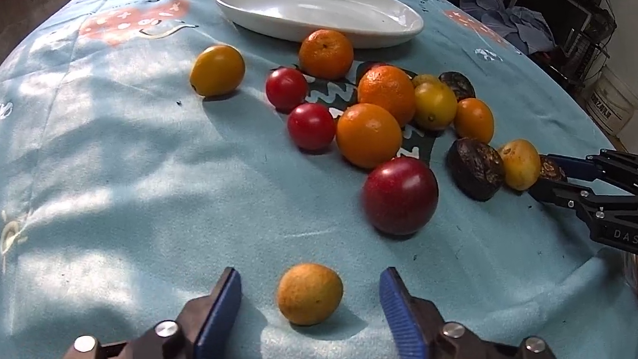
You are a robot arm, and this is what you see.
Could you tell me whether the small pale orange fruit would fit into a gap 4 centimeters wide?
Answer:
Yes.
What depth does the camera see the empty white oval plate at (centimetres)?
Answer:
I'd say 34.2 centimeters.
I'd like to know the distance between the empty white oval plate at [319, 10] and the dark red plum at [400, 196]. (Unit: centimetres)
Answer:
approx 32.8 centimeters
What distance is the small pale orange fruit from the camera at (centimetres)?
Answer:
10.6 centimeters.
